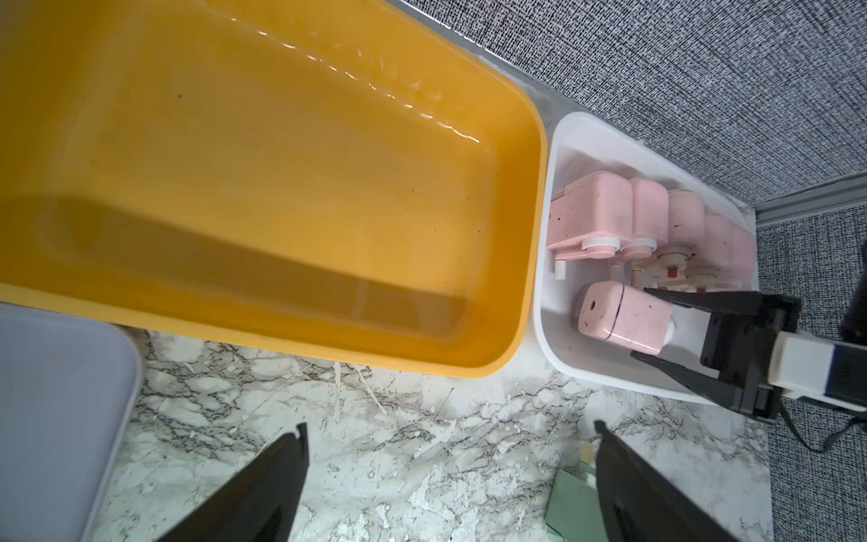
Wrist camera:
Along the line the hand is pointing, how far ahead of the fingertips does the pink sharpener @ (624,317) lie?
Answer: About 18.7 cm.
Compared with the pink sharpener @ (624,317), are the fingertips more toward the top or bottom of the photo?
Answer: The fingertips are closer to the bottom edge than the pink sharpener @ (624,317).
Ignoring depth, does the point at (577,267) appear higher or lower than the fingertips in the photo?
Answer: The point at (577,267) is higher in the photo.
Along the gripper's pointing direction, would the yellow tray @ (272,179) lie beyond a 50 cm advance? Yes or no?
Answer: no
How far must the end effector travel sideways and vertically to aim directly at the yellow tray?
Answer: It needs 14.0 cm to the left and 4.3 cm up.
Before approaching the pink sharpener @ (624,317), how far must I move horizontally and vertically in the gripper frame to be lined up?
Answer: To line the gripper up with the pink sharpener @ (624,317) in its own frame, it should move 17.9 cm to the right and 8.1 cm down.
